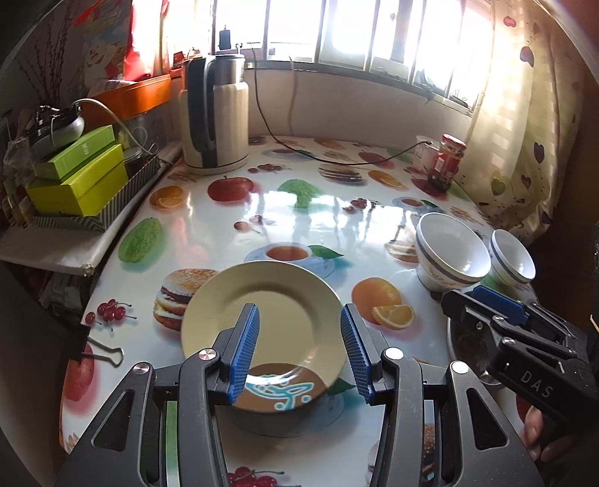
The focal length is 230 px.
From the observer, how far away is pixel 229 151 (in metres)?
0.40

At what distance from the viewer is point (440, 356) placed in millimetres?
204

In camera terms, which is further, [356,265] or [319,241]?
[319,241]

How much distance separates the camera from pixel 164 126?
1.637ft

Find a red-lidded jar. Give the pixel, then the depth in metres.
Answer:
(447, 160), 0.419 metres

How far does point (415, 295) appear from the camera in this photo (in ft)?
0.85

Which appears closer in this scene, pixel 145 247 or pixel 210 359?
pixel 210 359

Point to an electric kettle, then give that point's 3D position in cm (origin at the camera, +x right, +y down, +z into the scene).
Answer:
(215, 116), at (-14.5, -23.8, 33.7)

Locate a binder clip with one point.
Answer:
(109, 352)

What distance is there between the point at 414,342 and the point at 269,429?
0.573 ft

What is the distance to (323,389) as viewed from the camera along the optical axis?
0.507ft

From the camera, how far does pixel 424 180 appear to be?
0.50 meters

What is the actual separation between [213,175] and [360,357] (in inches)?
16.88

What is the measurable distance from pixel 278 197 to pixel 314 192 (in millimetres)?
66

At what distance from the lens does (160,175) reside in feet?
1.47

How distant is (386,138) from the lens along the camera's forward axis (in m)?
0.60

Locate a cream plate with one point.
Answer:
(284, 295)

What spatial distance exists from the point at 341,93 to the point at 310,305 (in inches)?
22.79

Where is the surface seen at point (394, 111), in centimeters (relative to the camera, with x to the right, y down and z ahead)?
(28.3, -40.8, 54.1)

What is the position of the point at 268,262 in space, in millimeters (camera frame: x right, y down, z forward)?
(-30, 11, 236)

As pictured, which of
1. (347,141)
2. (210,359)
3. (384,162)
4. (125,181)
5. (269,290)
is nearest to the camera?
(210,359)
